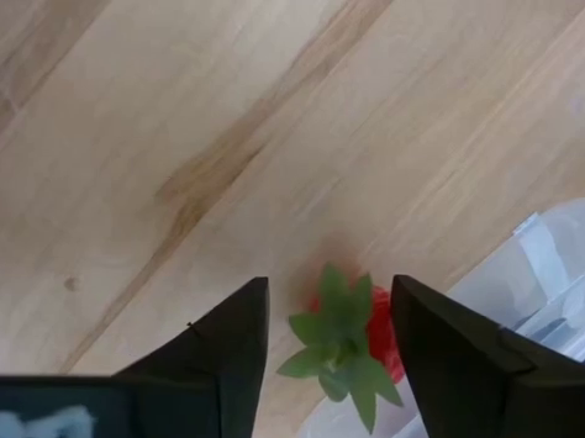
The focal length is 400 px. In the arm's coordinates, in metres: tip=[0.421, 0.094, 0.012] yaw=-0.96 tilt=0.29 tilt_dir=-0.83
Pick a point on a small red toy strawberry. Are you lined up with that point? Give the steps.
Small red toy strawberry: at (347, 357)
Spot straight below the gripper: (308, 267)
Gap right in the picture: about 0.008 m
Gap up in the picture: about -0.025 m
Picture right, in the arm's axes = (cos(yaw), sin(yaw)) = (cos(-0.96), sin(-0.96)) = (0.574, -0.819)
Picture up, in the arm's axes = (-sin(yaw), cos(yaw)) = (0.819, 0.574)
Move = gap right * picture right + gap up * picture up = 0.008 * (0.574, -0.819) + (-0.025) * (0.819, 0.574) = (-0.016, -0.021) m
Goal = tip + move = (0.421, 0.094) + (-0.016, -0.021) = (0.405, 0.073) m
Distance to move = sqrt((-0.016)^2 + (-0.021)^2) = 0.026 m
Lined up (within 0.02 m)? 0.026 >= 0.02, so no
